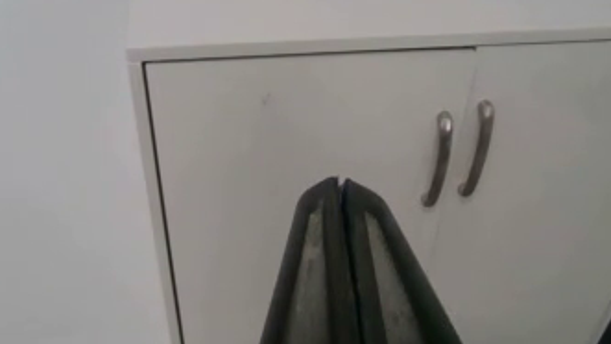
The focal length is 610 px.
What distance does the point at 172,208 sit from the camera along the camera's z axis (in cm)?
45.0

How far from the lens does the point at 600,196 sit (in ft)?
1.810

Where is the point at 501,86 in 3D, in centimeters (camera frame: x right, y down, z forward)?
(14.4, -6.3, 45.6)

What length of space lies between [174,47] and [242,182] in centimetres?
11.4

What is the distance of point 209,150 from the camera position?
1.413 feet

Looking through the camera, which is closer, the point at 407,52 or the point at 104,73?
the point at 407,52

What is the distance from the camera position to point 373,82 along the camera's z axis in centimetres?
42.7

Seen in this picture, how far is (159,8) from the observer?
0.431m

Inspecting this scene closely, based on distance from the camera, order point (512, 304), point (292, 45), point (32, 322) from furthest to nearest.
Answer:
point (32, 322) > point (512, 304) > point (292, 45)

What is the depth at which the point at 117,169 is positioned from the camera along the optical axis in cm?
74.5

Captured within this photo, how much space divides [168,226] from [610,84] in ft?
1.178

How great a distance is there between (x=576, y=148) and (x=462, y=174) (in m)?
0.103

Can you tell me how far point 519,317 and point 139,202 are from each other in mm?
477

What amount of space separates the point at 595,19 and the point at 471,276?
0.249 m

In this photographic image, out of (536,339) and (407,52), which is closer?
(407,52)

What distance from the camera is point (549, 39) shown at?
44.3 cm

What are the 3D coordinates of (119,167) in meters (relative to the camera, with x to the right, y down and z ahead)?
(-0.232, -0.005, 0.743)

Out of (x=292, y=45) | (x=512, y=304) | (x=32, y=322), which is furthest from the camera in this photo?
(x=32, y=322)

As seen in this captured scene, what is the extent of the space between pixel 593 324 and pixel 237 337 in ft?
1.346

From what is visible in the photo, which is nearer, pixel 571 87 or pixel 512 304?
pixel 571 87

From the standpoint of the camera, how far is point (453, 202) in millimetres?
512

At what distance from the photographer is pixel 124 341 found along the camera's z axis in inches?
36.25

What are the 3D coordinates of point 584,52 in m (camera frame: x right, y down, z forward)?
(0.205, -0.087, 0.457)
